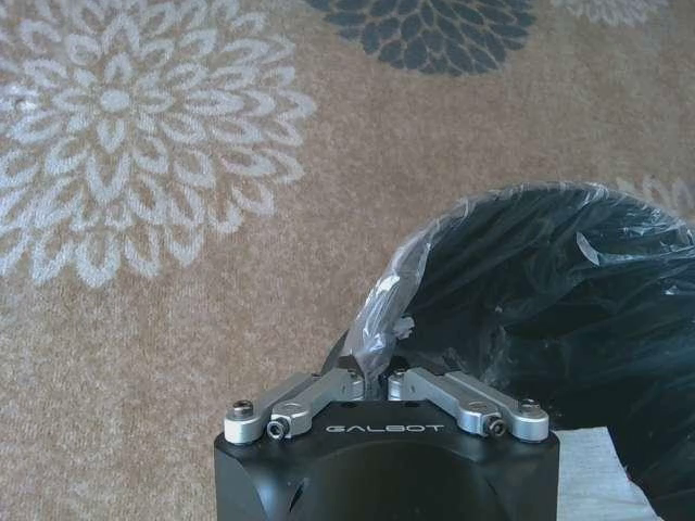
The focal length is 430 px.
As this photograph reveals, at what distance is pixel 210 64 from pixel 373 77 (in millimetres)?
206

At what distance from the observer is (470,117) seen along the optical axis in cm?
56.7

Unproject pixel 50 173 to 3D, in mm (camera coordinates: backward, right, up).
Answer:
(-440, -311, 97)

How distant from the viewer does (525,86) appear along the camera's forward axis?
60.4 cm

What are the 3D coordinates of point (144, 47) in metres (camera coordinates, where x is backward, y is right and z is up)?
(-0.514, -0.248, 0.267)

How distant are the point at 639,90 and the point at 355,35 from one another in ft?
1.438

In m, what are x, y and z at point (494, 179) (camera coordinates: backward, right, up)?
(-0.539, 0.183, 0.110)

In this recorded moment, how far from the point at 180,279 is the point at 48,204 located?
156mm

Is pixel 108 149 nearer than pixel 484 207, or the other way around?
pixel 484 207

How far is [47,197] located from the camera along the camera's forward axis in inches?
16.98

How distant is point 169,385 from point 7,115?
1.127 ft

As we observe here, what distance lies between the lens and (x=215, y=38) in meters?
0.538

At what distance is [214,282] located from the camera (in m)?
0.431

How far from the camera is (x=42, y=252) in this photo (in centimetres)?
41.2

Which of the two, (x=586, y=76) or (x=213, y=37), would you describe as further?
(x=586, y=76)

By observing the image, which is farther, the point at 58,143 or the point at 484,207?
the point at 58,143

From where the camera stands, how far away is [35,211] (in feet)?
1.391

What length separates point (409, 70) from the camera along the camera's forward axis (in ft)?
1.893

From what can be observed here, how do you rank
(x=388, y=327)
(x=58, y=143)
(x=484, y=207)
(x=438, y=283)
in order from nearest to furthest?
(x=388, y=327)
(x=484, y=207)
(x=438, y=283)
(x=58, y=143)

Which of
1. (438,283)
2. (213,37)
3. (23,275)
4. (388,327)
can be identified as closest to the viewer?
(388,327)

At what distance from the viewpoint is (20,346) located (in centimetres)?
38.0

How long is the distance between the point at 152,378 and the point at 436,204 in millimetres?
355

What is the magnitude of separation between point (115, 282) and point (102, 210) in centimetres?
8.2
